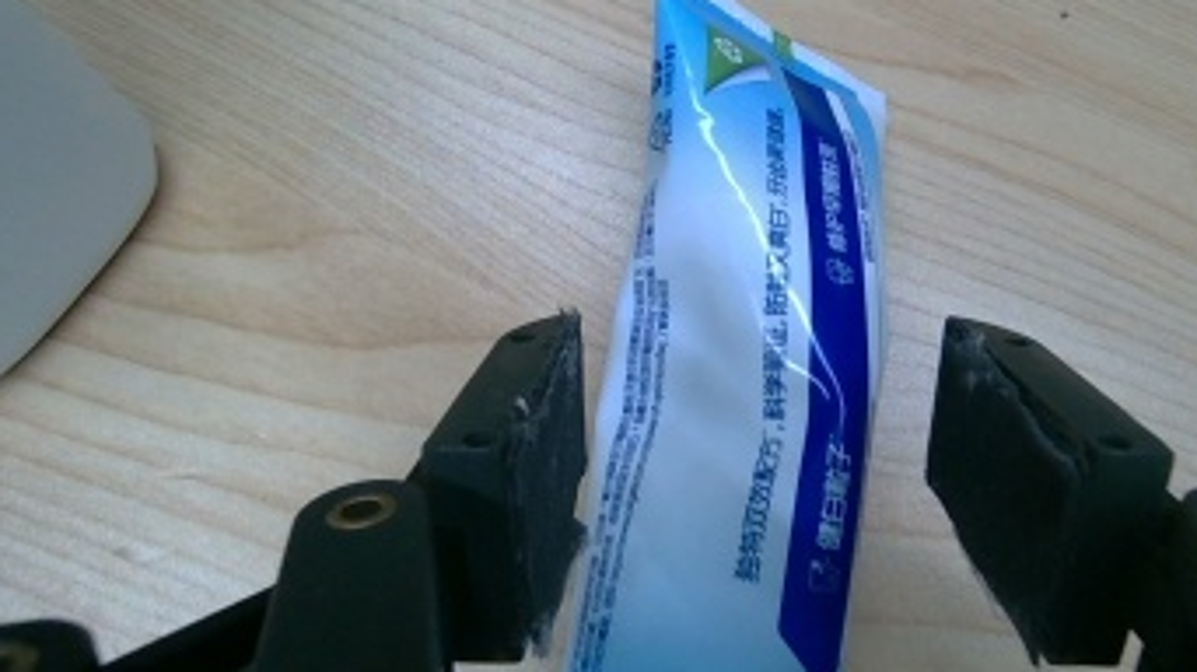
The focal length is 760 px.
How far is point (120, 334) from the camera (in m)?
0.144
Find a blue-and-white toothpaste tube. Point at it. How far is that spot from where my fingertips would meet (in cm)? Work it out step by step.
Where the fingertips would meet: at (759, 394), depth ≈ 11.2 cm
Blue-and-white toothpaste tube: at (747, 421), depth ≈ 11.5 cm
Ahead = object depth − fingertip depth = 11.5 − 11.2 = 0.3 cm
Right of the fingertips ≈ -0.2 cm
Down from the fingertips ≈ 0.4 cm
Total distance = √(ahead² + right² + down²) = √(0.3² + (-0.2)² + 0.4²) = 0.5 cm
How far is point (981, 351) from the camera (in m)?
0.090
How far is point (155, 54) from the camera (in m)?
0.159
